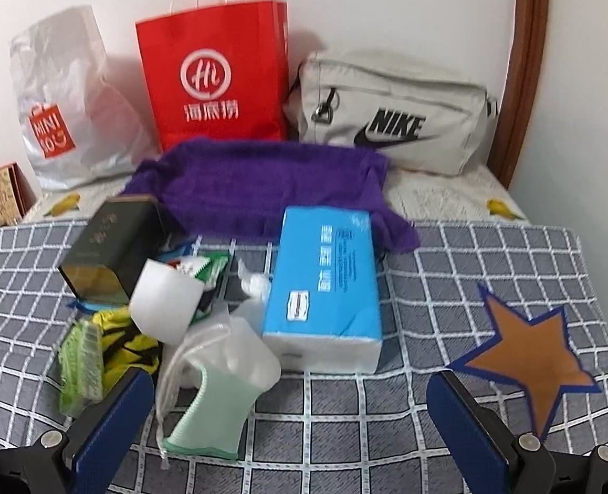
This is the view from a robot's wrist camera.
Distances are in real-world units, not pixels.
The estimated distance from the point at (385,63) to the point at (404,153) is 16.3 cm.
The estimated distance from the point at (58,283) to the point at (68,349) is 17.1 cm.
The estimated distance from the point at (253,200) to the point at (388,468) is 35.8 cm.
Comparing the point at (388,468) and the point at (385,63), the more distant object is the point at (385,63).
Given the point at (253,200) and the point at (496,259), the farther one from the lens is the point at (253,200).
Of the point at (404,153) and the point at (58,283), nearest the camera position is the point at (58,283).
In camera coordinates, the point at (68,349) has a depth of 20.3 cm.
